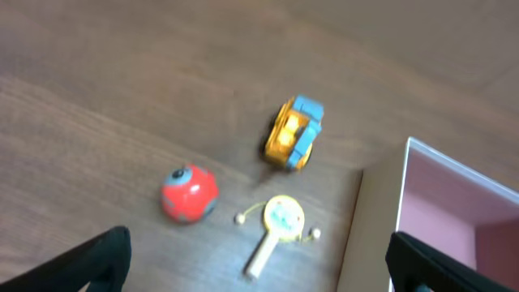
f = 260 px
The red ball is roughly 54 millimetres across.
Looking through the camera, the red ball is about 255 millimetres away.
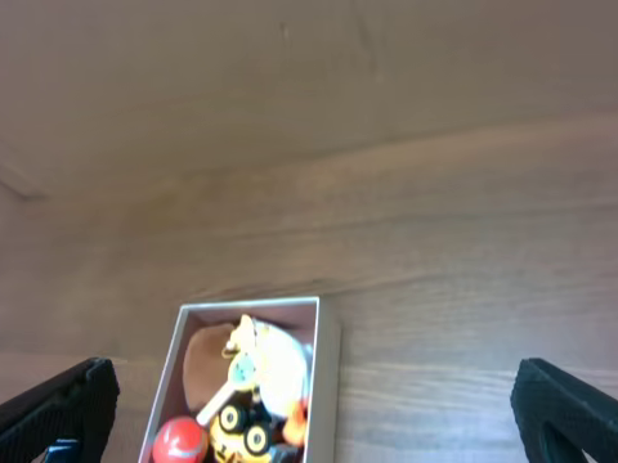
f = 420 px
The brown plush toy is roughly 53 millimetres across.
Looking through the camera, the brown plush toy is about 488 millimetres away.
